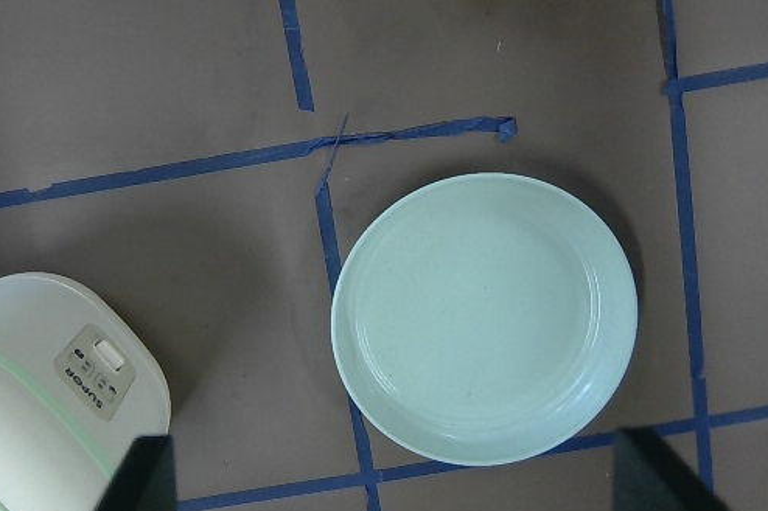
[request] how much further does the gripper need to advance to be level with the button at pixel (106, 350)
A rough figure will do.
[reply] 0.25 m
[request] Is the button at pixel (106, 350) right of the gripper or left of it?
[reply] left
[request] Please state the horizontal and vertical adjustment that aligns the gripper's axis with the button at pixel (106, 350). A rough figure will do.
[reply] left by 0.14 m / down by 0.06 m
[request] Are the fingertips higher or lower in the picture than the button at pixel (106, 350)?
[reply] lower
